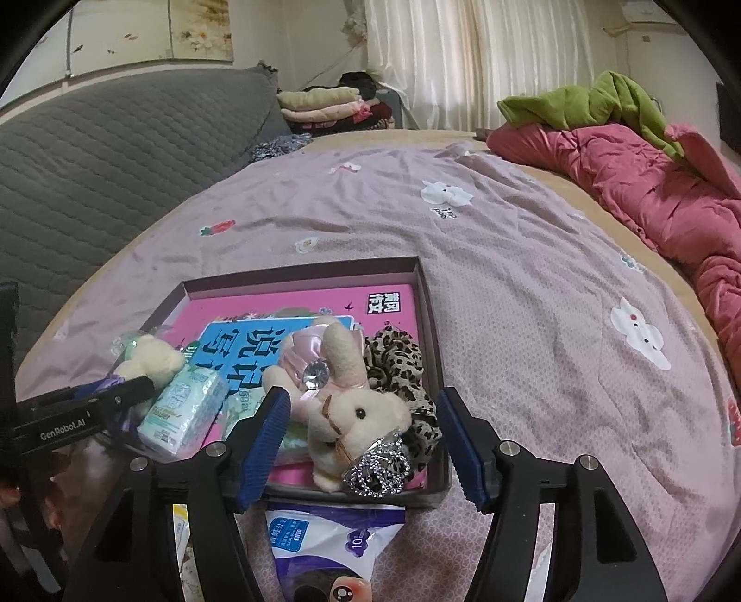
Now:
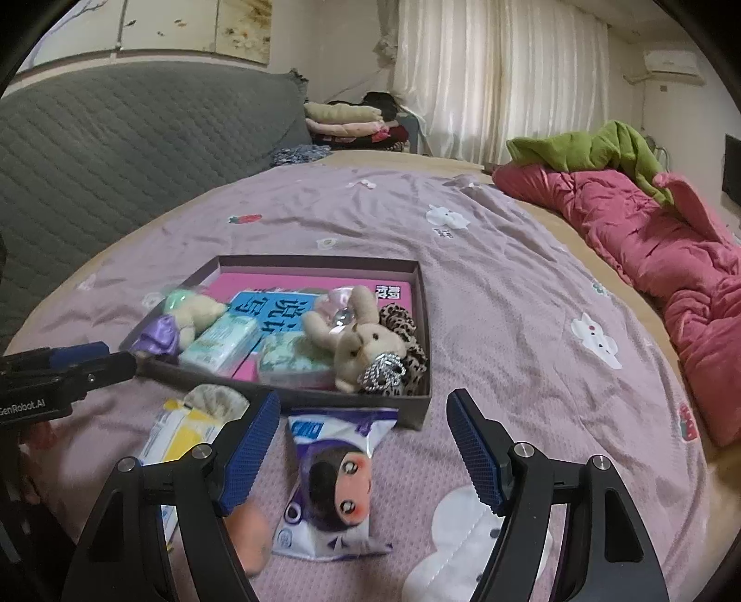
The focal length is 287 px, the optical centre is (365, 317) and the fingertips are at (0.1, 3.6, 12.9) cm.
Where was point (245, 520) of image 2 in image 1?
out of view
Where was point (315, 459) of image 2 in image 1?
[299, 583]
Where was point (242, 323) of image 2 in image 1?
[201, 380]
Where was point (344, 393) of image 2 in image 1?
[326, 492]
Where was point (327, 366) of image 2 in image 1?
[304, 443]
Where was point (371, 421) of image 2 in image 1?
[368, 529]
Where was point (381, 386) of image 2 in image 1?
[376, 493]
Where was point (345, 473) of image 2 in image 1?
[338, 599]
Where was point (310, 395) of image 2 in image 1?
[284, 489]
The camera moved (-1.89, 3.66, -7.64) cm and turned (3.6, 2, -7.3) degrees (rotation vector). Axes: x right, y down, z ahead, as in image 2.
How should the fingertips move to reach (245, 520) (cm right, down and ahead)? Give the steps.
In image 1: out of view, so can't triangulate
Depth ≈ 13.1 cm
Right of the camera ≈ -7.3 cm
Down from the camera ≈ 12.4 cm
From the fingertips = (right, down, depth) − fingertips = (-7.3, 12.4, 13.1) − (0.1, 3.6, 12.9) = (-7.4, 8.8, 0.2) cm
Would the fingertips close on that exact spot? no
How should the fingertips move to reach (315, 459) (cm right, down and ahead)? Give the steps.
In image 1: (299, 583)
Lens distortion: too large to triangulate
Depth ≈ 15.3 cm
Right of the camera ≈ -3.0 cm
Down from the camera ≈ 8.4 cm
From the fingertips = (right, down, depth) − fingertips = (-3.0, 8.4, 15.3) − (0.1, 3.6, 12.9) = (-3.1, 4.8, 2.4) cm
Would the fingertips close on that exact spot? no
